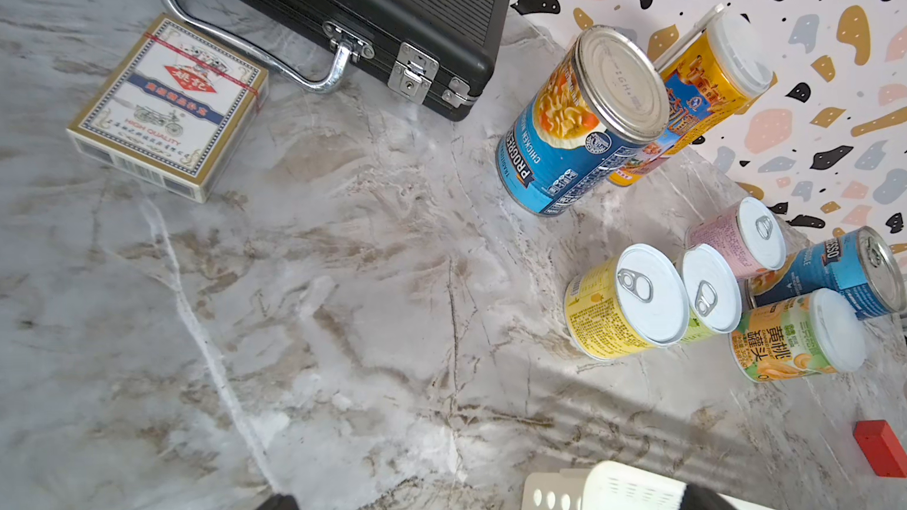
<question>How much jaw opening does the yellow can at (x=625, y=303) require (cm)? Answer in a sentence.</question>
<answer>To grasp the yellow can at (x=625, y=303), the gripper must open about 6.8 centimetres.</answer>
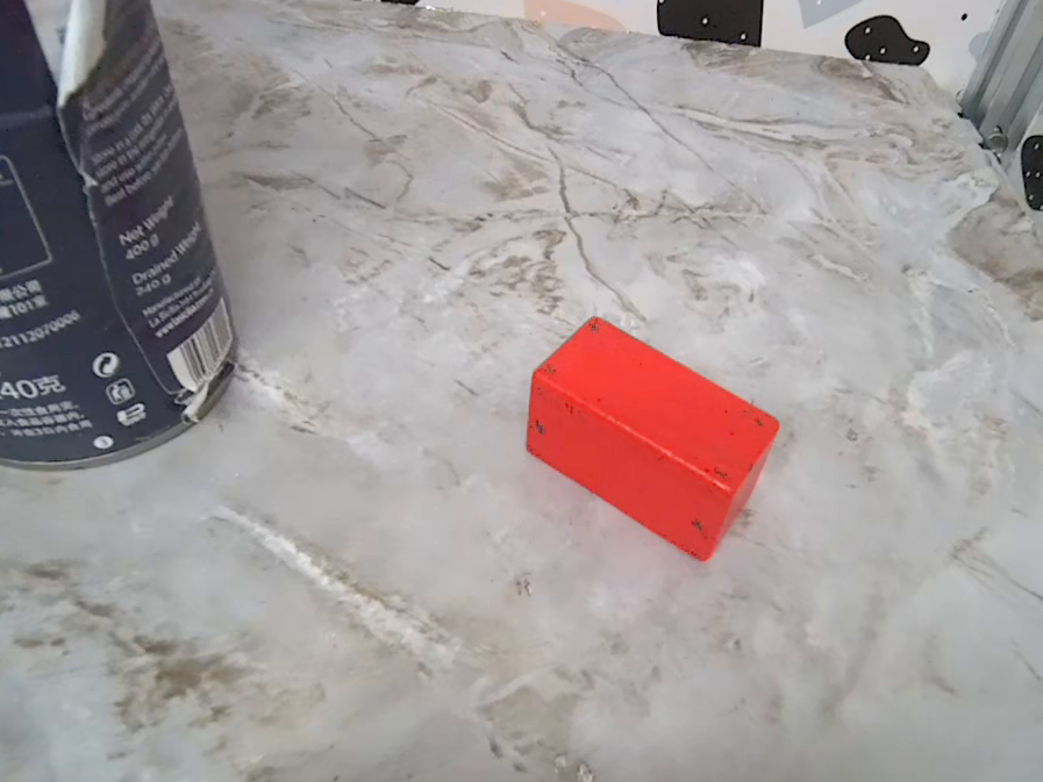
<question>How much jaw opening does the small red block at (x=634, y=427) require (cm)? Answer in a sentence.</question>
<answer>To grasp the small red block at (x=634, y=427), the gripper must open about 3.8 centimetres.</answer>
